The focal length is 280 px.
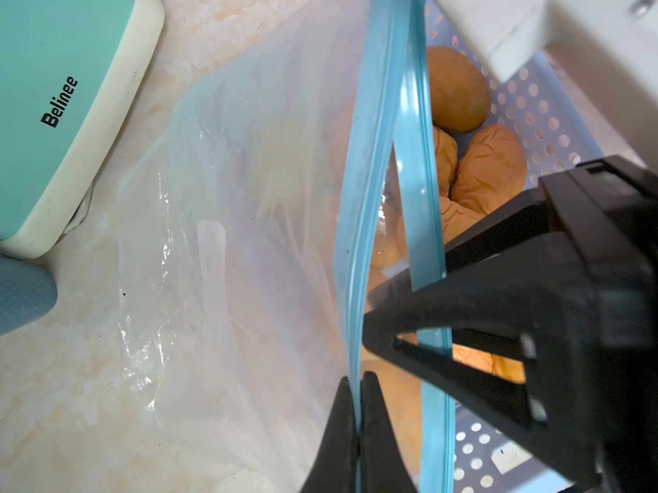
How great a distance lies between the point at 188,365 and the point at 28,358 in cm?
15.7

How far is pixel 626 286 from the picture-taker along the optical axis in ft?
0.166

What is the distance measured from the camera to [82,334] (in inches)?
11.57

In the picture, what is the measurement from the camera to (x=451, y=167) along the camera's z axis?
224 mm

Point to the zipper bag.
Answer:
(234, 238)

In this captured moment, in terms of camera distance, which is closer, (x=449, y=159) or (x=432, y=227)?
(x=432, y=227)

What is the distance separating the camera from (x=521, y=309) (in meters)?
0.064

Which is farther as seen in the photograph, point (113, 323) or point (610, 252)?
point (113, 323)

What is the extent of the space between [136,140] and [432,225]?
32.6cm

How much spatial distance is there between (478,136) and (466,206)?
60 millimetres

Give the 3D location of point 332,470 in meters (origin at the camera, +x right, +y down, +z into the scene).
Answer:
(0.001, 0.046, 0.062)

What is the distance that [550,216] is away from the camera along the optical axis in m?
0.087

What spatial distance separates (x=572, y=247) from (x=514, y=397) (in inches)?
2.02

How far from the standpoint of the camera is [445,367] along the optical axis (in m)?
0.099

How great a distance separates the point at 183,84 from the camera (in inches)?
11.90

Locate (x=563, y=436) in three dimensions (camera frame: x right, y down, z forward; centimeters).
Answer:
(6.3, 4.8, 6.9)

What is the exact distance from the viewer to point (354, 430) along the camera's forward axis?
73mm

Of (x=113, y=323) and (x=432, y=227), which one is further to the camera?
(x=113, y=323)
